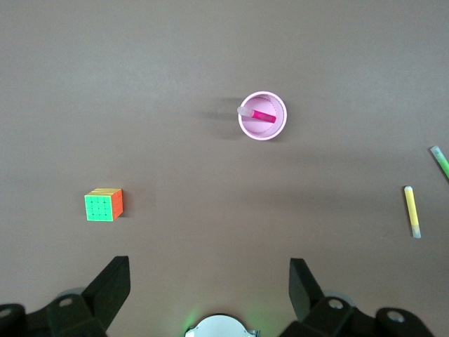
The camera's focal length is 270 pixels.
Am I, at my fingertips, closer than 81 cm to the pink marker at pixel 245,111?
yes
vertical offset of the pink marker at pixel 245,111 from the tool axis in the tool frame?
up 14.1 cm
